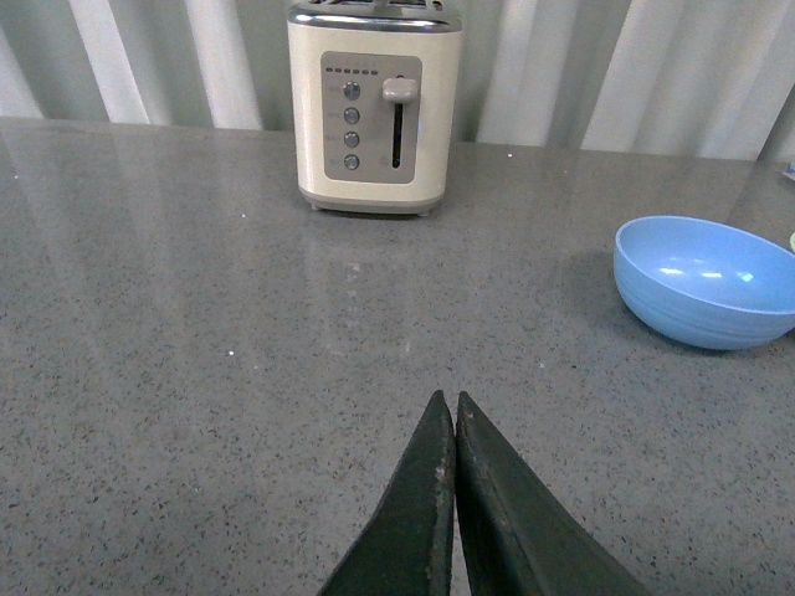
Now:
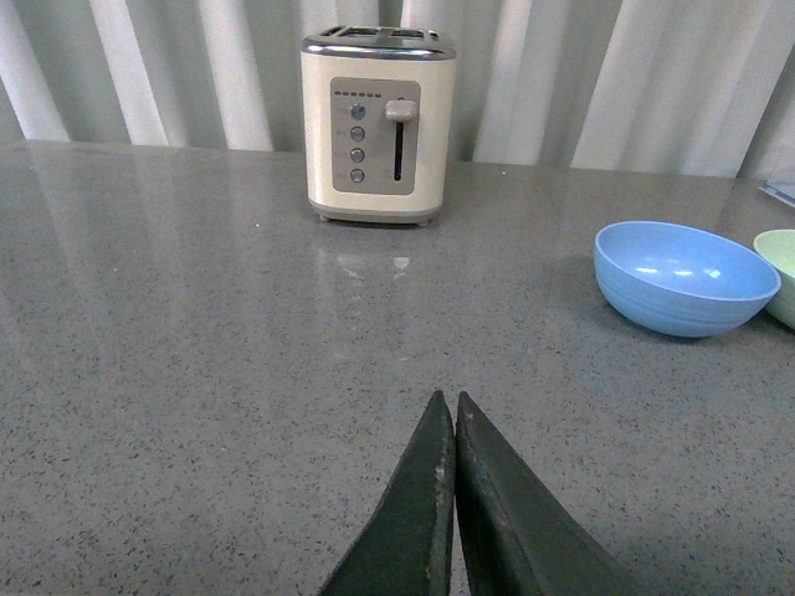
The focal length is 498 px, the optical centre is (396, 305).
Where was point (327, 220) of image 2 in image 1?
[319, 210]
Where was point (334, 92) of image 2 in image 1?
[325, 68]
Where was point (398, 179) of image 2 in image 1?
[396, 166]
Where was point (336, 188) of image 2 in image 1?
[328, 175]
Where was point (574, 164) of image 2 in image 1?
[585, 145]
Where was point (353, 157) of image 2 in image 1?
[347, 141]
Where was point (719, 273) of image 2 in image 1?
[752, 277]
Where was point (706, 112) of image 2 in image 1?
[728, 89]
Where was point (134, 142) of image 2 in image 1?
[113, 119]
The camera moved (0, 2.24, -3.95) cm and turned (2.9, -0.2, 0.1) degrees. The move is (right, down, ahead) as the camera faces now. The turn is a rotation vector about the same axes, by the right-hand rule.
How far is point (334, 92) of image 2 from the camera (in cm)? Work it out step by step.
Match in image 1: (325, 68)
Lens distortion: small
Without the rotation = (325, 68) rotated by (-2.9, 0.2, -0.1) degrees = (328, 98)
Shift in x = 328 − 334 = -6 px, too small to triangulate
Estimated depth ≈ 45.8 cm
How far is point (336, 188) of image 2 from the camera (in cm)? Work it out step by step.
Match in image 1: (328, 175)
Lens distortion: small
Without the rotation = (328, 175) rotated by (-2.9, 0.2, -0.1) degrees = (330, 202)
Shift in y = 202 − 188 = 14 px
Pixels from centre = 202 − 305 = -103 px
Depth = (focal length × move down − pixels from centre × move ahead) / shift = (498 × 2.24 − (-103) × (-3.95)) / 14 = (1115.52 − 406.85) / 14 = 708.67 / 14 = 50.6 cm
